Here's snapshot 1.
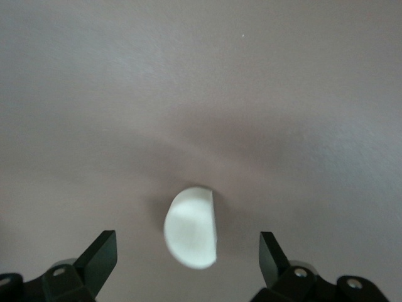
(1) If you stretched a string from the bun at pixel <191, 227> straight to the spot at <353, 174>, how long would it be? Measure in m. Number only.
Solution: 0.150
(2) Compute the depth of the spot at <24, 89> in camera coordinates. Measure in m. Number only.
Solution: 0.211
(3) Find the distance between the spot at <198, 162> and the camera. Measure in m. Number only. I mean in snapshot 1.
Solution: 0.219
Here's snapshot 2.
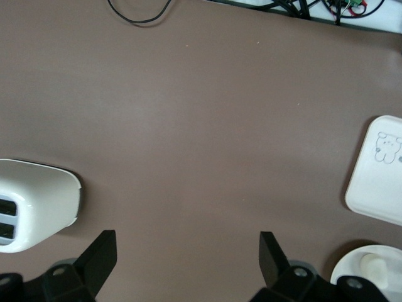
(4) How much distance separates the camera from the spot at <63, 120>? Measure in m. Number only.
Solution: 0.558
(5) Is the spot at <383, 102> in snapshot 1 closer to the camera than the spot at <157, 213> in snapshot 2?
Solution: yes
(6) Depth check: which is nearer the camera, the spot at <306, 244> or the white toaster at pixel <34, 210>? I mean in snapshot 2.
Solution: white toaster at pixel <34, 210>
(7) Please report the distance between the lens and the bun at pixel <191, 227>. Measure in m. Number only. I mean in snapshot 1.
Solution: 0.197
